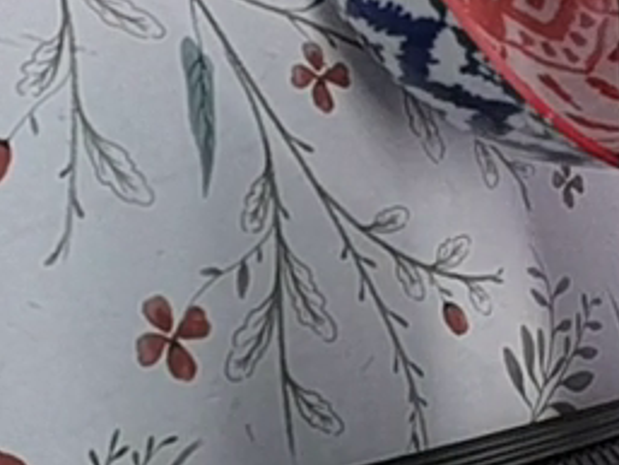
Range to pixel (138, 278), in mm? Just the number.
136

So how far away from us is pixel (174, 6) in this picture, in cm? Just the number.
15.0

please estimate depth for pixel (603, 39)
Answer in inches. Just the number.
7.1

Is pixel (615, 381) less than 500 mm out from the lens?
yes

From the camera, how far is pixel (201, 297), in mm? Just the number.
141

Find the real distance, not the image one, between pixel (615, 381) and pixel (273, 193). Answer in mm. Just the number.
106

